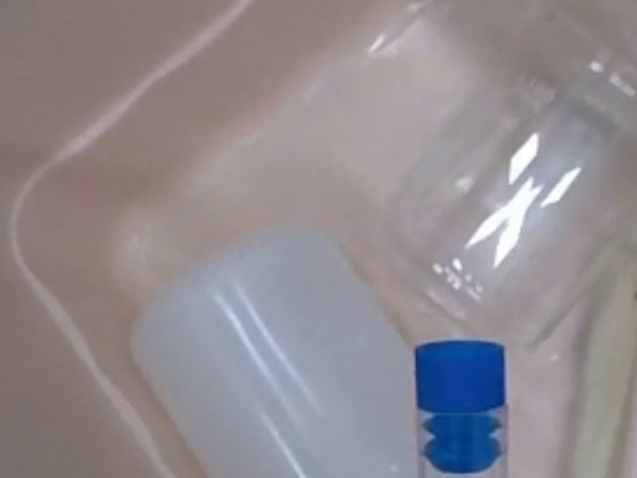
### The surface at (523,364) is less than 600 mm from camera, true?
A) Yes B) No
A)

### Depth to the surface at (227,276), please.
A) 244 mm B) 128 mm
A)

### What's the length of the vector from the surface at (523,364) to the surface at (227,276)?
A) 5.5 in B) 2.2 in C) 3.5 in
C)

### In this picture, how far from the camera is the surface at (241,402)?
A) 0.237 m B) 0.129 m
A)

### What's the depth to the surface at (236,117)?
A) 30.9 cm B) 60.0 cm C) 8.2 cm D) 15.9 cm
A)

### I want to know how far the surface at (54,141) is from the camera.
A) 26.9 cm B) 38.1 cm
A)

